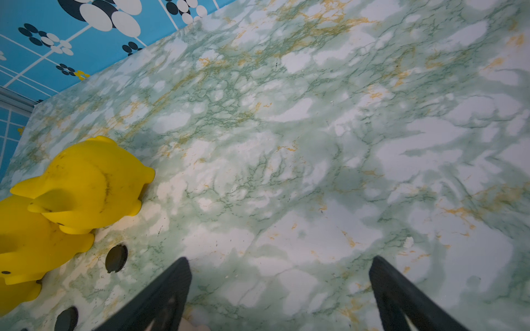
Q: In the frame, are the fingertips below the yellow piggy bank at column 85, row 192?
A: Yes.
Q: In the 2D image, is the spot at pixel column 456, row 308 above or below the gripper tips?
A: Below.
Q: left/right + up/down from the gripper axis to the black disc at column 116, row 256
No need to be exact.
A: 23 centimetres left, 14 centimetres down.
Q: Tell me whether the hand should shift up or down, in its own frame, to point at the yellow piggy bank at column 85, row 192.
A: Down.
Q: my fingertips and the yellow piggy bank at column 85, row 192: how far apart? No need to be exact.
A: About 26 centimetres.
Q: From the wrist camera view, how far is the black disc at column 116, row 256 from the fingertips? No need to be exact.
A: About 29 centimetres.
